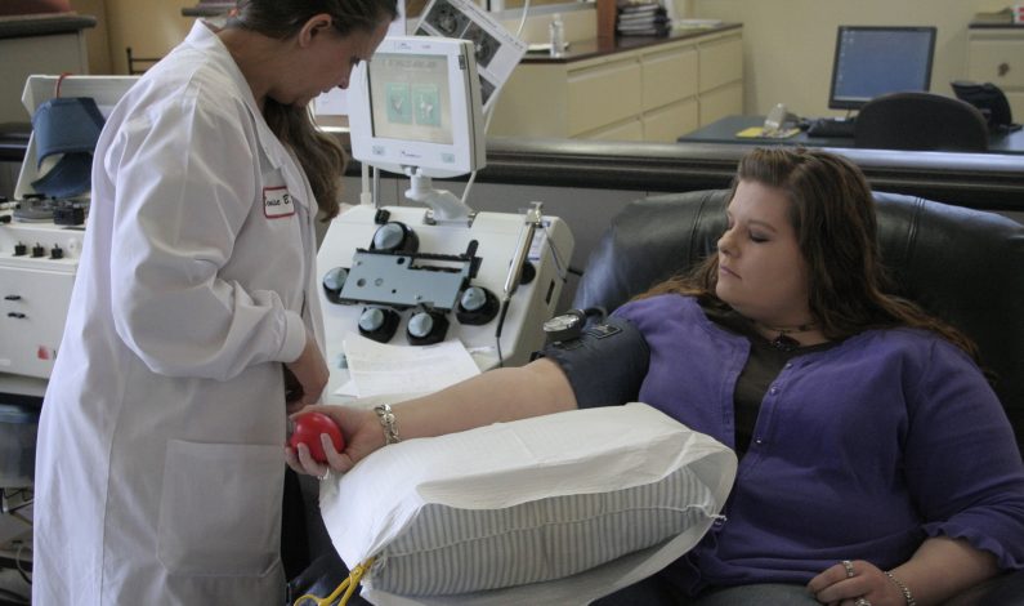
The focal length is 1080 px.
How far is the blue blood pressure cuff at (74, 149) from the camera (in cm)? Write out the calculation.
Edge pixels: (68, 97), (68, 199)
True size ≈ 21.9 cm
Size in the image = 199 - 97 = 102 px
Distance from the camera = focal length · true size / size in the image = 1080 · 21.9 / 102 = 231.9 cm
